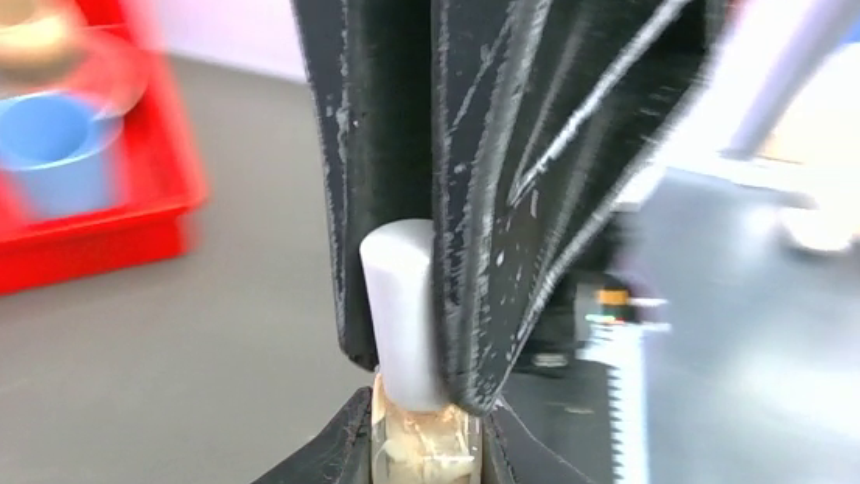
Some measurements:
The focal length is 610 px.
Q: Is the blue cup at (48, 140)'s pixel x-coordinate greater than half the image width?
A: no
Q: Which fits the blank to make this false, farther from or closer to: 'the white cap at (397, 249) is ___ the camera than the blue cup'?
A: farther from
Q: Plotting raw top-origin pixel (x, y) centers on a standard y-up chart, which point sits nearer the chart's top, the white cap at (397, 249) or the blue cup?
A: the white cap
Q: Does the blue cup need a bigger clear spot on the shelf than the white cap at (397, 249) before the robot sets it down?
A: yes
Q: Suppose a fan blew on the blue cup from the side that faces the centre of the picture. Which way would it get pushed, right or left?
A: left
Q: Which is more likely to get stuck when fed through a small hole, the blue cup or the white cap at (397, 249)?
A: the blue cup
